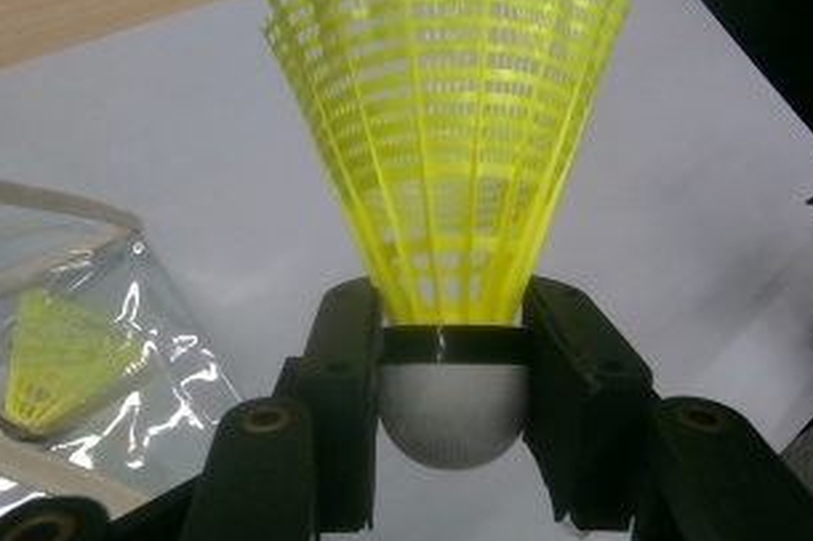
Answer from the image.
1. How wide does the yellow shuttlecock at <78, 358> measure?
A: 10 centimetres
B: 6 centimetres
B: 6 centimetres
